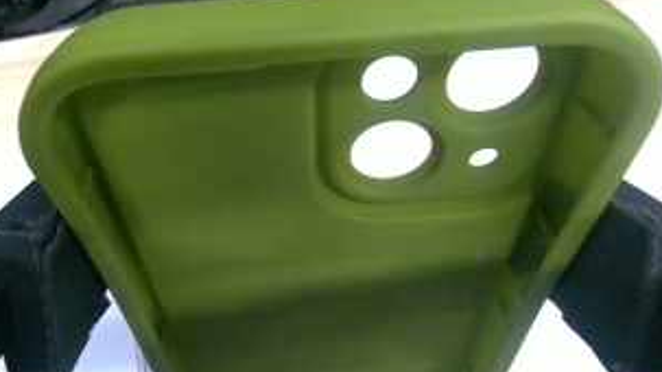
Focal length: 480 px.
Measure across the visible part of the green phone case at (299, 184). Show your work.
Real size: about 7.7 cm
Edge pixels: (42, 184), (617, 184)
Apparent size = 617 - 42 = 575 px
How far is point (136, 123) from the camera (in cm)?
6.5
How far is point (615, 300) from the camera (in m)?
0.070
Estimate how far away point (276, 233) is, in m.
0.079
